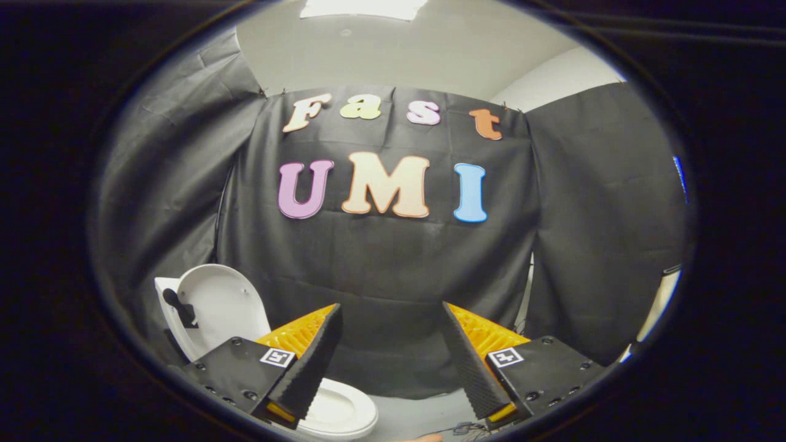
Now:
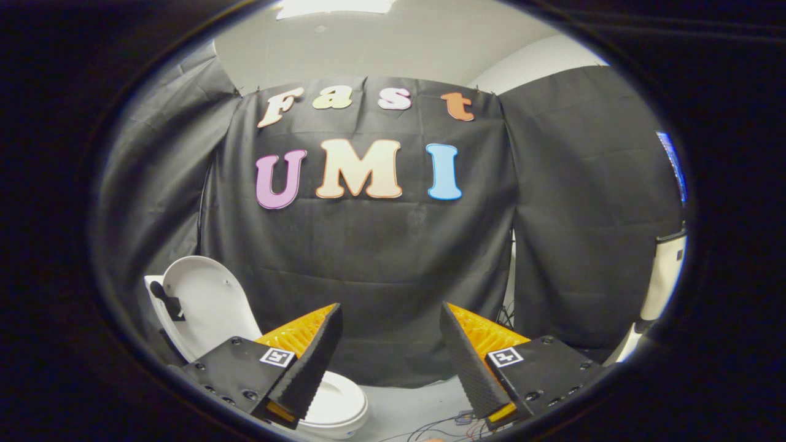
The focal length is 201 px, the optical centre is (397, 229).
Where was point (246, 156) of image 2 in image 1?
[270, 160]
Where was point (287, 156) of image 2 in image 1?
[313, 165]
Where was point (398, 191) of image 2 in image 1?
[424, 211]
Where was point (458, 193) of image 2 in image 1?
[483, 215]
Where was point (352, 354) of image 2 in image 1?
[362, 366]
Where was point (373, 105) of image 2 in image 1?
[402, 118]
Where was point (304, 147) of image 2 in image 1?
[331, 157]
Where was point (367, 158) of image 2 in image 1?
[395, 174]
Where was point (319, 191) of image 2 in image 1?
[345, 205]
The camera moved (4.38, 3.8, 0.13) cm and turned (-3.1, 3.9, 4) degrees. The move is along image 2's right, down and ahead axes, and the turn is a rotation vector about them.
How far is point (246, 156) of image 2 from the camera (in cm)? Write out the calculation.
In image 1: (270, 160)
Lens distortion: too large to triangulate
Depth ≈ 75.2 cm
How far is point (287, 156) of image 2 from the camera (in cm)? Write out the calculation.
In image 1: (313, 165)
Lens distortion: too large to triangulate
Depth ≈ 76.1 cm
